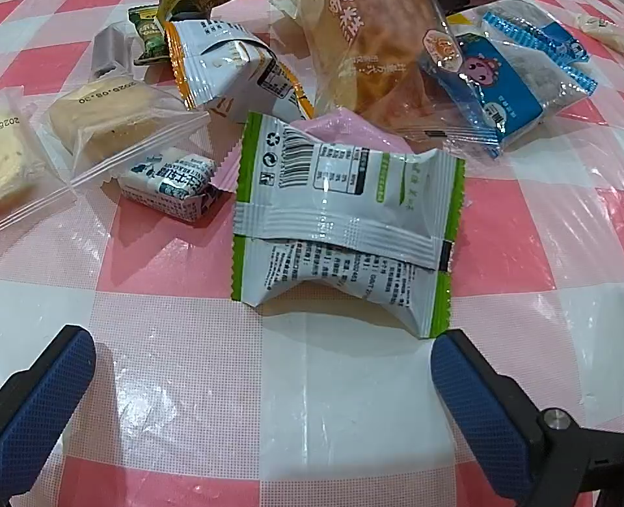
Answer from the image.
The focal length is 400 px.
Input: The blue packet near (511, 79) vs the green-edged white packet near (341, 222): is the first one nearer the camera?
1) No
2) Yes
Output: 1) No
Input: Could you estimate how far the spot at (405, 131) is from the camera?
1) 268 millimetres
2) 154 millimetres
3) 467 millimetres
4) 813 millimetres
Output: 2) 154 millimetres
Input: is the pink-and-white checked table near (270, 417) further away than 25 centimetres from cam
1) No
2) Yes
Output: 1) No
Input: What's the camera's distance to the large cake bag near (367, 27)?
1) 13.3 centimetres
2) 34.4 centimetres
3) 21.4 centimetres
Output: 1) 13.3 centimetres
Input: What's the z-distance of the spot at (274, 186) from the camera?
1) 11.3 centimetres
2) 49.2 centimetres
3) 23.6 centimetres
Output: 1) 11.3 centimetres
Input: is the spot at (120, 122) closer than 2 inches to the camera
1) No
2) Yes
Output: 1) No
